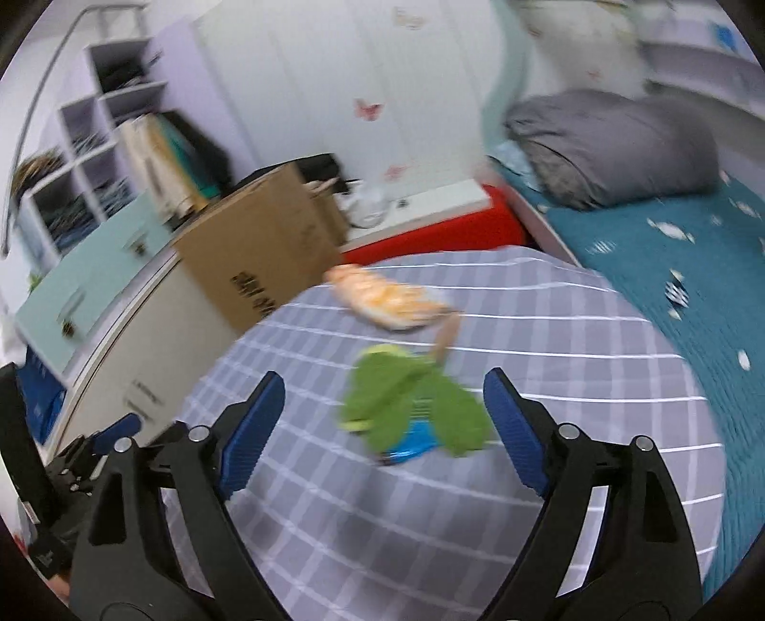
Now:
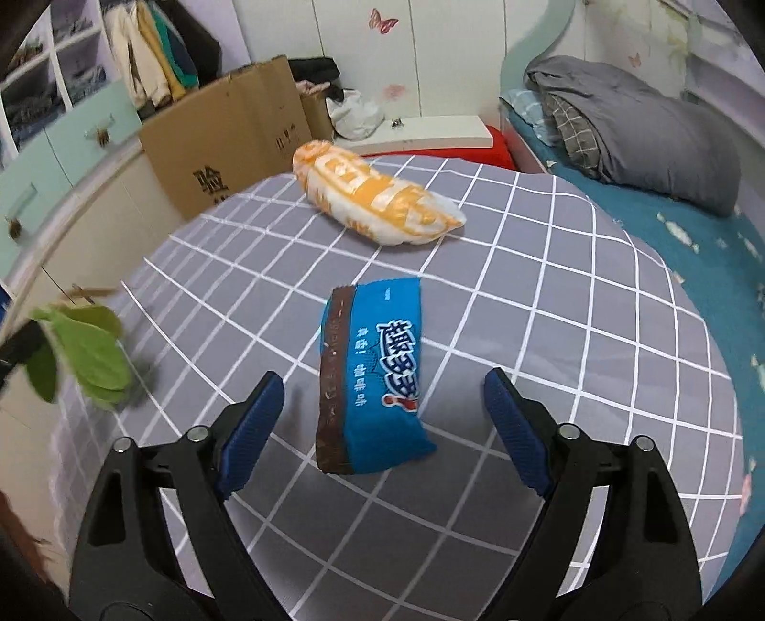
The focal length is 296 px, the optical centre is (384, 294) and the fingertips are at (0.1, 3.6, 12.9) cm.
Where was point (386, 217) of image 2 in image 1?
[395, 313]
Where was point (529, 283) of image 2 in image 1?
[503, 335]
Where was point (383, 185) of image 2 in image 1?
[390, 291]
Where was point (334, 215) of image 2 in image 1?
[362, 315]
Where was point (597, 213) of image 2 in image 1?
[552, 267]
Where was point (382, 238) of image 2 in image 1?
[395, 325]
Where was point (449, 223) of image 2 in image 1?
[440, 308]
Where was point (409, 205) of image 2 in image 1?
[409, 303]
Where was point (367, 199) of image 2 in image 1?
[381, 303]
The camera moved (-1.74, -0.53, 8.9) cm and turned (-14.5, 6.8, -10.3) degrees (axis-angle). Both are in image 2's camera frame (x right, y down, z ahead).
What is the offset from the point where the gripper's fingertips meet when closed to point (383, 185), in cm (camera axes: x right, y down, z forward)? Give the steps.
In image 1: (390, 291)
Lens distortion: too large to triangulate
Depth ≈ 17.0 cm
Right of the camera ≈ -0.1 cm
Down from the camera ≈ -6.6 cm
From the fingertips = (right, down, depth) - fingertips = (-0.1, -6.6, 17.0) - (0.1, 3.6, 12.9) = (-0.2, -10.2, 4.1) cm
Between the fingers? no
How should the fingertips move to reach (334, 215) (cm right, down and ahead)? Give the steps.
In image 1: (362, 315)
Lens distortion: too large to triangulate
Depth ≈ 18.5 cm
Right of the camera ≈ -3.2 cm
Down from the camera ≈ -5.1 cm
From the fingertips = (right, down, depth) - fingertips = (-3.2, -5.1, 18.5) - (0.1, 3.6, 12.9) = (-3.3, -8.7, 5.6) cm
Between the fingers? no
